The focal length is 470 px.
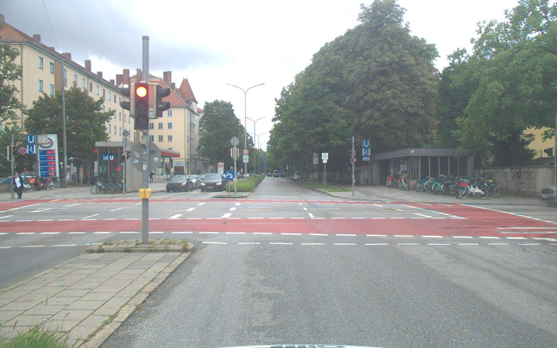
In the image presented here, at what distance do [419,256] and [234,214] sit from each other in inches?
367

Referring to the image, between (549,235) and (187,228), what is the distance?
927 cm

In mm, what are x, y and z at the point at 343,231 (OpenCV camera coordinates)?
(1577, 1489, 12179)

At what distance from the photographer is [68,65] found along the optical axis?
67.1m

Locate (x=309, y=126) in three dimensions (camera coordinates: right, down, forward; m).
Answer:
(2.58, -4.23, 46.43)

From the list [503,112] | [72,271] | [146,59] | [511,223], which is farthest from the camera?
[503,112]

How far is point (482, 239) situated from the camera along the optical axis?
35.2 ft

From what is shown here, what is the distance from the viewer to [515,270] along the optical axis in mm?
7570

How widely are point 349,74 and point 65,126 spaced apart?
1183 inches

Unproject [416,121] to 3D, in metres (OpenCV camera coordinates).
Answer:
(13.38, -4.70, 46.93)

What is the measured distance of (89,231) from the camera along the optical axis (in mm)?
12451

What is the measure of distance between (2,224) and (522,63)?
27.2 metres

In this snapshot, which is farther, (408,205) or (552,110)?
(552,110)

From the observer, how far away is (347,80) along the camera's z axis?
49753mm

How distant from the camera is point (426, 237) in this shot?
1113cm

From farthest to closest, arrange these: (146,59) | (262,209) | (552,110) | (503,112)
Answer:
(503,112) → (552,110) → (262,209) → (146,59)

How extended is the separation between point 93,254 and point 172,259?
1712 mm

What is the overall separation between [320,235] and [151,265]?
4.87m

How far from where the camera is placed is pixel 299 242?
10.2 meters

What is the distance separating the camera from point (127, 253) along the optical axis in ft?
28.4

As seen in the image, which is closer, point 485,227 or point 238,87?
point 485,227

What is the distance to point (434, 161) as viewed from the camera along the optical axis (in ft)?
140

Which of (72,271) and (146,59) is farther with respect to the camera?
(146,59)
